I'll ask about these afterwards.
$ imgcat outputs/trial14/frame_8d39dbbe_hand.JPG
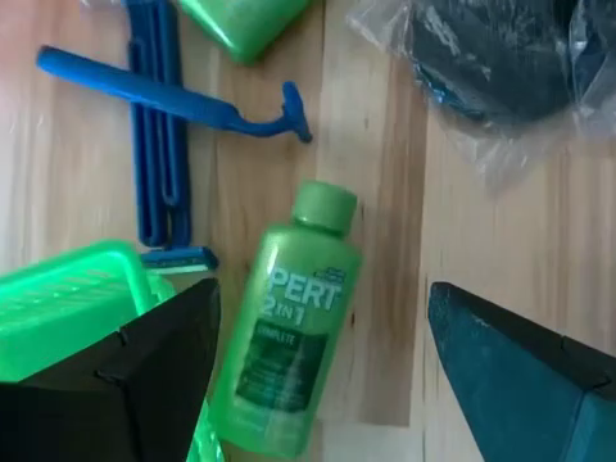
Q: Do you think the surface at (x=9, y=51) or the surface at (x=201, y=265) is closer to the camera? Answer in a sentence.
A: The surface at (x=201, y=265) is nearer.
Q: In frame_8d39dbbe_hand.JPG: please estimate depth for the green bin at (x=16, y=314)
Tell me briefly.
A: 14.8 centimetres from the camera.
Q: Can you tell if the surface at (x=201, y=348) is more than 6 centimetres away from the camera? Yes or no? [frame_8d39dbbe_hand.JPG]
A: Yes.
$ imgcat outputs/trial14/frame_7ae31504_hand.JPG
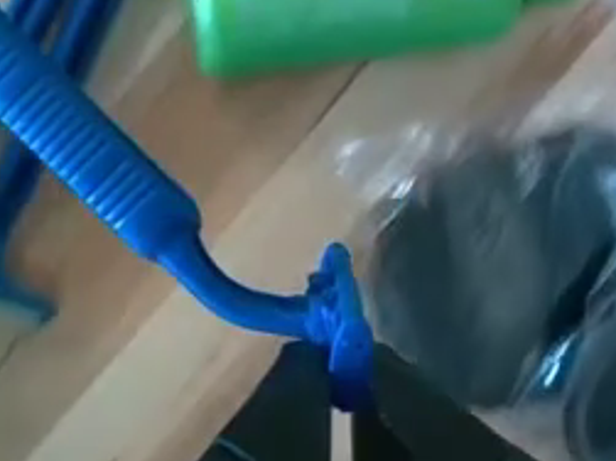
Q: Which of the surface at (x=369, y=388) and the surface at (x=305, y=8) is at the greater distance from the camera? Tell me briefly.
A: the surface at (x=305, y=8)
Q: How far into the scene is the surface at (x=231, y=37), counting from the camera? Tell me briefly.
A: Close to 18.4 centimetres.
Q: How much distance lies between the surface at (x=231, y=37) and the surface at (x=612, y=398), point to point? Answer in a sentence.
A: They're about 13.8 centimetres apart.
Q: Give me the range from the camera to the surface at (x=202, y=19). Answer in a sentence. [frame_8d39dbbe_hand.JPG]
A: Its depth is about 15.6 centimetres.
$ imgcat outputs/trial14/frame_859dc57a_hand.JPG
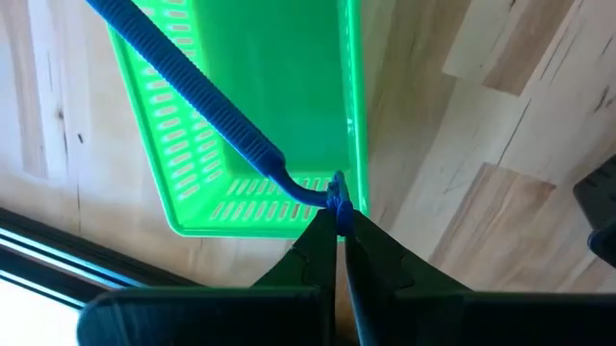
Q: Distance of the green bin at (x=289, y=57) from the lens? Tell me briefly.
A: 17.7 centimetres.
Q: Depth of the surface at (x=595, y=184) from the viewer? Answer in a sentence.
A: It's 16.1 centimetres away.
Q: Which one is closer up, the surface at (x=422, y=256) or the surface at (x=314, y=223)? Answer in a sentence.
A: The surface at (x=314, y=223) is in front.
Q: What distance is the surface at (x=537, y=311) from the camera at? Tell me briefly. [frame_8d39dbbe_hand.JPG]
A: 16.7 centimetres from the camera.
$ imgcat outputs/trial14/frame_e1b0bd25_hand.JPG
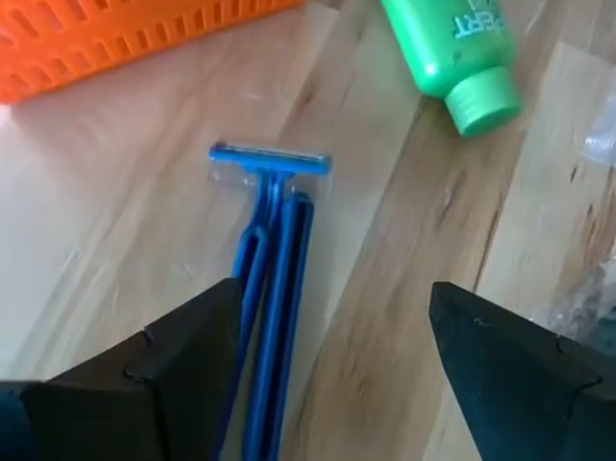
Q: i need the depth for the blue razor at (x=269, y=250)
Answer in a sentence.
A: It's 13.6 centimetres away.
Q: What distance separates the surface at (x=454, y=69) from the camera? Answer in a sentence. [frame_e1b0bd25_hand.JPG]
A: I'd say 14.3 centimetres.
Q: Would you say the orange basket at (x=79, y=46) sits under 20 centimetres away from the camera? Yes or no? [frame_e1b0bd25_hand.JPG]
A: Yes.
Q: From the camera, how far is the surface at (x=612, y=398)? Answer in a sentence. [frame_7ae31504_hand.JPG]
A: The depth is 21.7 centimetres.
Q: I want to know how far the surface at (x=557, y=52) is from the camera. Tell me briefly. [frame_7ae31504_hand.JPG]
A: 22.6 centimetres or so.
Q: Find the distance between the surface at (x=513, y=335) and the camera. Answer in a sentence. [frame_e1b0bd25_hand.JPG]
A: It's roughly 7.4 centimetres from the lens.
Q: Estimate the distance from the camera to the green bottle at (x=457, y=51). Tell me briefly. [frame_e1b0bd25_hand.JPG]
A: Looks like 14.2 centimetres.
